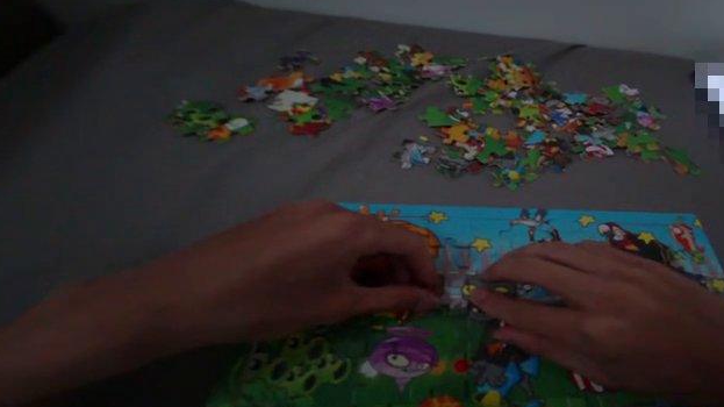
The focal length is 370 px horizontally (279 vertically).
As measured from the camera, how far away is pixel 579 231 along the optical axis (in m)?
0.231

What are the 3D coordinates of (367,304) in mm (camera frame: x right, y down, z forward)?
(4, 67, 197)

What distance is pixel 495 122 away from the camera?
300 mm

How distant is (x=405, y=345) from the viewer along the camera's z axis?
209 mm

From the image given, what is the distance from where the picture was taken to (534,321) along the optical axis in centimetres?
16.6

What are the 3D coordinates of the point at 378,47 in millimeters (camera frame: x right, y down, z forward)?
(16, -203, 372)

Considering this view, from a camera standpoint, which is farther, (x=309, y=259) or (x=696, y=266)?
(x=696, y=266)

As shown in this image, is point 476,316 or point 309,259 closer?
point 309,259

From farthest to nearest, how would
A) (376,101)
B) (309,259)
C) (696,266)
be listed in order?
1. (376,101)
2. (696,266)
3. (309,259)

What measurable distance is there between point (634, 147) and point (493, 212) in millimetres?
154

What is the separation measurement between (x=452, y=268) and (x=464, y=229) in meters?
0.036

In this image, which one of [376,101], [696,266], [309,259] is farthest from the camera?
[376,101]

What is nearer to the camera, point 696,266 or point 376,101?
point 696,266

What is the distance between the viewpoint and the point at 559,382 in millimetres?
181

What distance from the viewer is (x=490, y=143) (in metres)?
0.286

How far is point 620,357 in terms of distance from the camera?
13.1 centimetres

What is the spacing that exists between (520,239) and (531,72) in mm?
233

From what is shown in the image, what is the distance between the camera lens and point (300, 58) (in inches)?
14.45

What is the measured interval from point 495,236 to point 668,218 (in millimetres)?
137

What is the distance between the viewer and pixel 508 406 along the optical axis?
18.2 centimetres

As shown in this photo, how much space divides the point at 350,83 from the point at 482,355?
298 millimetres

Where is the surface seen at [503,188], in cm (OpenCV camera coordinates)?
(10.4, -1.4, 26.4)

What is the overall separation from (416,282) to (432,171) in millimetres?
114
